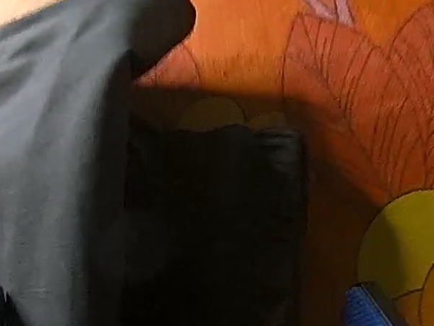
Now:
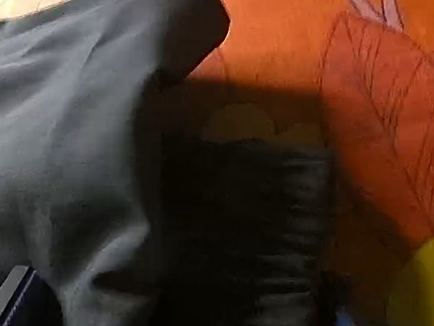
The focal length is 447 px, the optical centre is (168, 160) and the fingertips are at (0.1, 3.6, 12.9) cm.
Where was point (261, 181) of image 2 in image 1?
[240, 159]
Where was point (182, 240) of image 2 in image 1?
[168, 216]
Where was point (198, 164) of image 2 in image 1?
[178, 149]
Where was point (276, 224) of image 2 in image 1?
[257, 195]
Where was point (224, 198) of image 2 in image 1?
[206, 177]
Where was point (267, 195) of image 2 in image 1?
[247, 170]
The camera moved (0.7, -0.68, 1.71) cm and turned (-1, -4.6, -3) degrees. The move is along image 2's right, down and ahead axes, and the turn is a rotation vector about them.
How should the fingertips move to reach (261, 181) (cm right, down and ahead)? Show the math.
Match in image 1: (240, 159)
Lens distortion: small
Corrected for the turn = (240, 159) rotated by (1, 4.6, 3) degrees = (278, 156)
Shift in y = 156 − 181 = -25 px
Pixels from centre = 156 − 160 = -4 px
Depth = (focal length × move down − pixels from centre × move ahead) / shift = (447 × (-0.68) − (-4) × 1.71) / (-25) = (-303.96 − (-6.84)) / (-25) = -297.12 / (-25) = 11.9 cm
Right of the camera = (x − centre x) × depth / focal length = (261 − 168) × 11.9 / 447 = 2.5 cm
Down from the camera = (y − centre y) × depth / focal length = (181 − 160) × 11.9 / 447 = 0.6 cm
From the fingertips = (right, down, depth) − fingertips = (2.5, 0.6, 11.9) − (0.1, 3.6, 12.9) = (2.4, -3.0, -1.0) cm
Would the fingertips close on that exact spot? no
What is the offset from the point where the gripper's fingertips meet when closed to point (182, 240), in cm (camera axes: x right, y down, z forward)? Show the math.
Match in image 1: (168, 216)
Lens distortion: small
Corrected for the turn = (168, 216) rotated by (1, 4.6, 3) degrees = (201, 209)
Shift in y = 209 − 240 = -31 px
Pixels from centre = 209 − 160 = 49 px
Depth = (focal length × move down − pixels from centre × move ahead) / shift = (447 × (-0.68) − 49 × 1.71) / (-31) = (-303.96 − 83.79) / (-31) = -387.75 / (-31) = 12.5 cm
Right of the camera = (x − centre x) × depth / focal length = (182 − 168) × 12.5 / 447 = 0.4 cm
Down from the camera = (y − centre y) × depth / focal length = (240 − 160) × 12.5 / 447 = 2.2 cm
From the fingertips = (right, down, depth) − fingertips = (0.4, 2.2, 12.5) − (0.1, 3.6, 12.9) = (0.3, -1.4, -0.4) cm
Would the fingertips close on that exact spot? maybe
